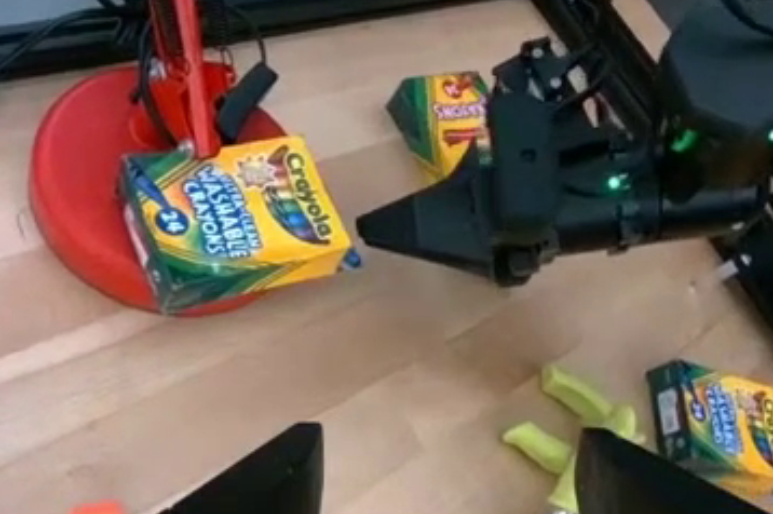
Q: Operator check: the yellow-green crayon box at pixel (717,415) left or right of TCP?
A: right
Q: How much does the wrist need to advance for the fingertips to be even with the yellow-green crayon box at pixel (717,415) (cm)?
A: 33.7 cm
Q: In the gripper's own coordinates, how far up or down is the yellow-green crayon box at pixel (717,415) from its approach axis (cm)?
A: down: 16.2 cm
